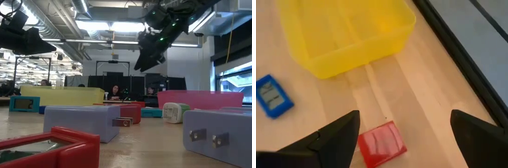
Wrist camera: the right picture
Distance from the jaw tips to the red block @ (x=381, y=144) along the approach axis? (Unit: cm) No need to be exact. roughly 7 centimetres
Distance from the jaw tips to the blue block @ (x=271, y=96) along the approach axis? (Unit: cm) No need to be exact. roughly 13 centimetres
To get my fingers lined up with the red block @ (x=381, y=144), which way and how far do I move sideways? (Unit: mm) left: 24 millimetres
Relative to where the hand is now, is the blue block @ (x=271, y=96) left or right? left
